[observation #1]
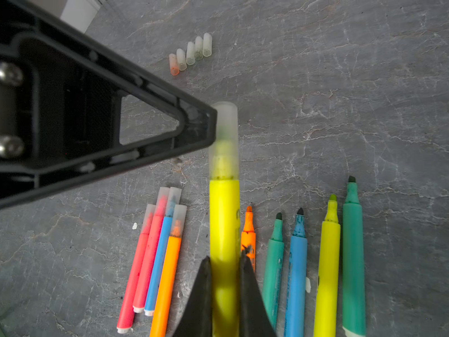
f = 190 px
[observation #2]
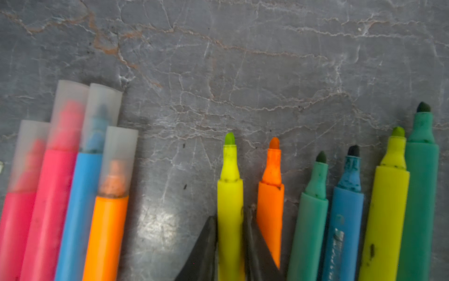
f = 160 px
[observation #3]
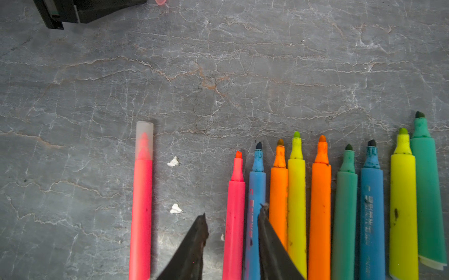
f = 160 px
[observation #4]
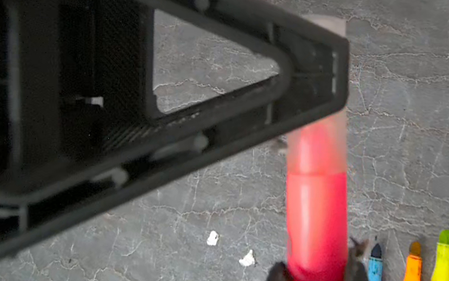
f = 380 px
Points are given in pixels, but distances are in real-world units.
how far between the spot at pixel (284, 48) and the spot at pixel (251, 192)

Best guess: 19.7 centimeters.

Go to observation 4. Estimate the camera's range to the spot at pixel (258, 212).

26.4 centimeters.

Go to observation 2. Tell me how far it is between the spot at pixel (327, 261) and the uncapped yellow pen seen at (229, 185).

About 7.4 centimeters.

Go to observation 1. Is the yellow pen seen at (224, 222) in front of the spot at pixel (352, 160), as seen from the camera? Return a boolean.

true

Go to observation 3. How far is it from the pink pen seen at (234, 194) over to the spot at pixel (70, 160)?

Approximately 17.1 centimeters.

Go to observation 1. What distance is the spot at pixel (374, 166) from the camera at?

The depth is 18.7 centimeters.

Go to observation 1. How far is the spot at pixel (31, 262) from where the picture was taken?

About 31.9 centimeters.

